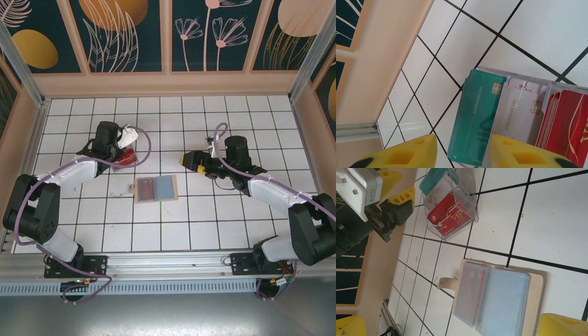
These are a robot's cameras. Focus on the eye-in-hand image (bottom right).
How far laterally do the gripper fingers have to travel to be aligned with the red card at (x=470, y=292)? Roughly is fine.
Right by 35 mm
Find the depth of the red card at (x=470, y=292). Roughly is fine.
281 mm
